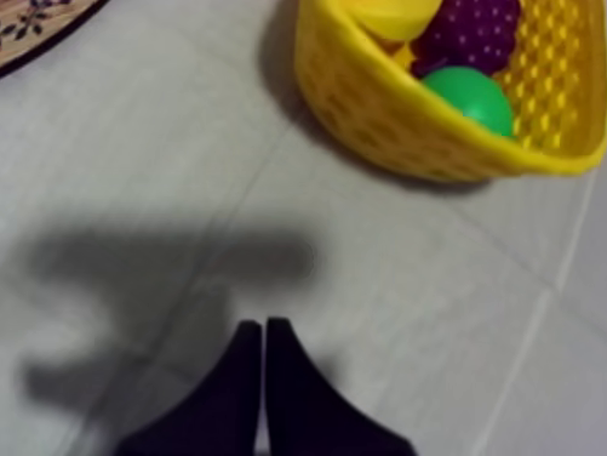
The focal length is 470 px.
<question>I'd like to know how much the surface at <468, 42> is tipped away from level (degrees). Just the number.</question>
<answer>21</answer>
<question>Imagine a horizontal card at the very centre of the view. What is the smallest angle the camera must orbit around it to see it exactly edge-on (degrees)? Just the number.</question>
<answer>70</answer>
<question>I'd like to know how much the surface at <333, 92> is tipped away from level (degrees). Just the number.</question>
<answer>80</answer>
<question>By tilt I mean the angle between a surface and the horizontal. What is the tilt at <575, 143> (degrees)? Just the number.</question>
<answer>88</answer>
